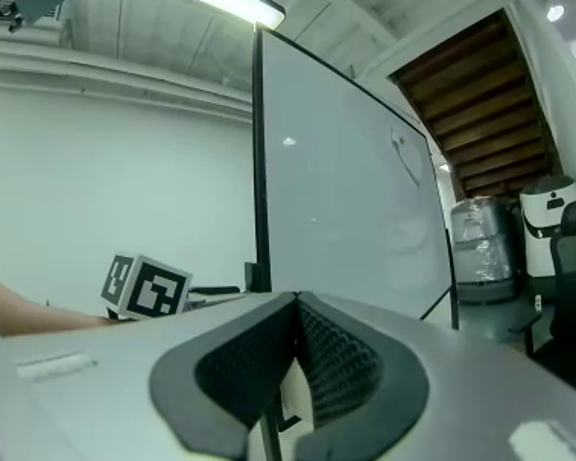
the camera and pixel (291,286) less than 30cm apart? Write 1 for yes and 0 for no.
0
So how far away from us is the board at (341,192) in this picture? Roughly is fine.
about 55cm
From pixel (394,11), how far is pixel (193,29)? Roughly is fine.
about 169cm
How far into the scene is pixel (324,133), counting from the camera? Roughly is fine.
about 54cm
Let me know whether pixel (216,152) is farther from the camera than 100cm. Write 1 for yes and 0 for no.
1
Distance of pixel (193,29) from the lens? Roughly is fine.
about 135cm
